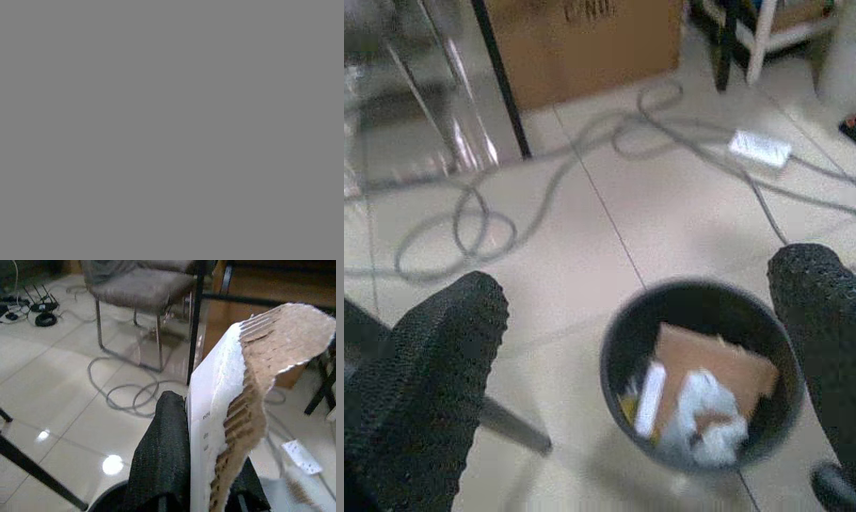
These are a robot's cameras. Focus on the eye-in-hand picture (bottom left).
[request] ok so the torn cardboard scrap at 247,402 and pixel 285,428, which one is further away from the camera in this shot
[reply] My answer is pixel 285,428.
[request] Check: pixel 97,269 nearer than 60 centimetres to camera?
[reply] No
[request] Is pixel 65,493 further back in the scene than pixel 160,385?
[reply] No
